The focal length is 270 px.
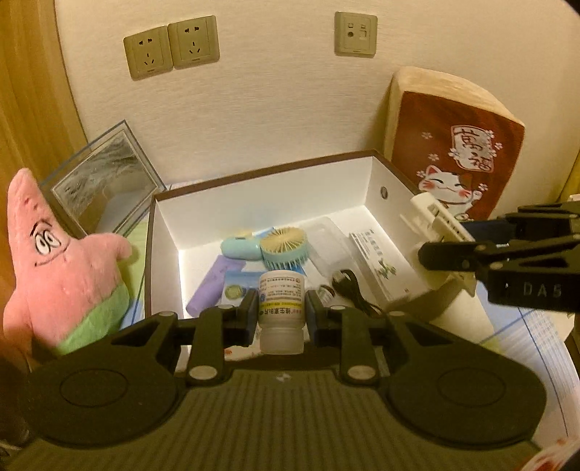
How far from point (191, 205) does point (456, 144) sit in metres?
0.42

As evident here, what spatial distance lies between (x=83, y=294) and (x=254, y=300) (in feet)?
0.76

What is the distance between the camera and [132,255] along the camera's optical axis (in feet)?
1.34

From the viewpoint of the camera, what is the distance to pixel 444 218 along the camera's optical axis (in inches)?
6.96

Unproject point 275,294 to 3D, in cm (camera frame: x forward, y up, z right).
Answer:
(14.4, -3.5, -0.4)

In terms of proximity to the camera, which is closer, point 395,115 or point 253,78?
point 395,115

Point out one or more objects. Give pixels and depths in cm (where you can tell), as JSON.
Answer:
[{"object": "white carton", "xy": [377, 265], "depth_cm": 35.4}, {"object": "teal hand fan", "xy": [285, 250], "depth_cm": 34.4}, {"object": "small white pill bottle", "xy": [281, 308], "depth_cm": 14.0}, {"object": "open white box", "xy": [254, 203], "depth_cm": 39.7}, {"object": "black cable", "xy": [348, 286]}, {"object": "brown cat cushion", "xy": [460, 156], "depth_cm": 36.5}]

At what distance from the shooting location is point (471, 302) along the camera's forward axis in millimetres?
323

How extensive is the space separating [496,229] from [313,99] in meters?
0.43

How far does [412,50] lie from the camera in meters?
0.42

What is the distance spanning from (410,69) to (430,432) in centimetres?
57.8

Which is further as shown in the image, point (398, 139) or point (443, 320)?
point (398, 139)

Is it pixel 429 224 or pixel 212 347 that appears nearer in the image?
pixel 212 347

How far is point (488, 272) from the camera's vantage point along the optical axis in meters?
0.10

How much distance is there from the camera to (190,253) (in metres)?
0.41

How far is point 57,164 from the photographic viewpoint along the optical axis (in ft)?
1.08

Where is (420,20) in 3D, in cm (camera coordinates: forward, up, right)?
(37.3, 42.9, 28.1)

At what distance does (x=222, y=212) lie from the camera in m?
0.39
